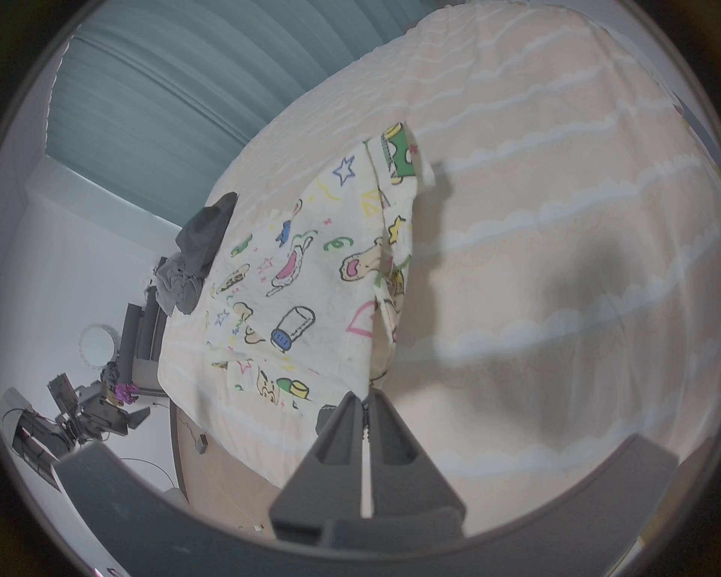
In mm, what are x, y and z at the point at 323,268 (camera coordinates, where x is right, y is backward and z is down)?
(-25, -134, -14)

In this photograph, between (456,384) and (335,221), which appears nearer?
(456,384)

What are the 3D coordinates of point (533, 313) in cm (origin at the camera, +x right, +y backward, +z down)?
(10.4, -9.3, 1.5)

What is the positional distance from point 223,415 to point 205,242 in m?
0.434

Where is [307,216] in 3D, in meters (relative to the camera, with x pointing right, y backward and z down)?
(-0.046, -0.163, -0.063)

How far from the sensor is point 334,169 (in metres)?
0.147

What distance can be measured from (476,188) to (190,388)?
0.616 m

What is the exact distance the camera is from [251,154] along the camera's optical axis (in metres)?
0.734

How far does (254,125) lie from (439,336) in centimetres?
184.0

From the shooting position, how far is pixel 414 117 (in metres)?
0.195

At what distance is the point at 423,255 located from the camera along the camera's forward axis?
0.145 m

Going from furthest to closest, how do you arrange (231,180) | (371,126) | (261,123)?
(261,123), (231,180), (371,126)

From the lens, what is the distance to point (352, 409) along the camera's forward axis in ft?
0.234

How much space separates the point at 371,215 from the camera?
13.0 centimetres

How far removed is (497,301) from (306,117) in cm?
70.1

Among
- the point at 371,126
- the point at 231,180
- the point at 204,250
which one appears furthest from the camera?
the point at 231,180

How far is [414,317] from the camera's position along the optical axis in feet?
0.439

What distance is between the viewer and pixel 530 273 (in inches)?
3.90

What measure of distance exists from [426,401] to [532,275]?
0.105m

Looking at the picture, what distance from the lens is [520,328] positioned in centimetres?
9.5

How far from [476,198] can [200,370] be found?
1.693ft

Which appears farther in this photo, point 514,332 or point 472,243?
point 472,243

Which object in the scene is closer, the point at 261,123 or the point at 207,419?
the point at 207,419
